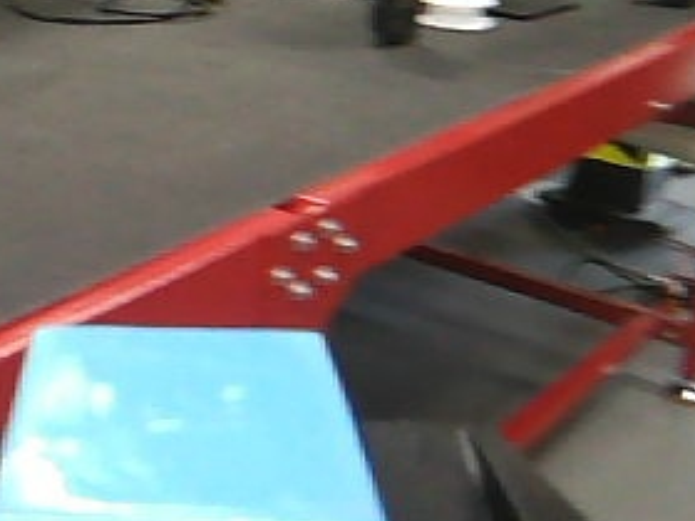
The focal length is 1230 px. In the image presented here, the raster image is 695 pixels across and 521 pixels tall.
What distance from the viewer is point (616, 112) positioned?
1.58 meters

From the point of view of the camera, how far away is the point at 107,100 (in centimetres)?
134.6

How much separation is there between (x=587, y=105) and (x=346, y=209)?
0.48 m

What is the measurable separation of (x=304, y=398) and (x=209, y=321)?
892 mm

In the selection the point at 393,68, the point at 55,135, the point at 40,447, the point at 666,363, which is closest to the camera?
the point at 40,447

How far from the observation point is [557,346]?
2.45 m

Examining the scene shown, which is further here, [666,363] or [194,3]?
[666,363]

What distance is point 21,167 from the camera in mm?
1134

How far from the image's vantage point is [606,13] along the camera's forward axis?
1.81m

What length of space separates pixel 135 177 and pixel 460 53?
23.39 inches

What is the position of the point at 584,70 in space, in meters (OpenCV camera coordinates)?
(0.277, -0.227, 1.542)

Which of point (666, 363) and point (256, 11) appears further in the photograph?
point (666, 363)

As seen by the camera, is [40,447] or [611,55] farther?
[611,55]

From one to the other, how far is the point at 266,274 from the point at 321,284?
0.273 feet

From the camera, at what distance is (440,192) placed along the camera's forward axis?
4.159 ft

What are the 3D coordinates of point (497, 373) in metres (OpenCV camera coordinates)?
(0.264, 0.200, 2.339)

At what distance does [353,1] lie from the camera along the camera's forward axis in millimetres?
1834

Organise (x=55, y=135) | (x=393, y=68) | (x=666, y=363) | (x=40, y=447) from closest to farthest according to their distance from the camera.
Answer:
(x=40, y=447), (x=55, y=135), (x=393, y=68), (x=666, y=363)

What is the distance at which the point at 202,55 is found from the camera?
1.53 metres

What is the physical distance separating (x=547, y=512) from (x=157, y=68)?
1405 mm

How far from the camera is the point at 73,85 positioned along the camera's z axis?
1.39 m

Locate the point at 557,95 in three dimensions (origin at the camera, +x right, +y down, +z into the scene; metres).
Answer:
(0.230, -0.185, 1.442)

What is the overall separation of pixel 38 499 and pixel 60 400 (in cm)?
1.4
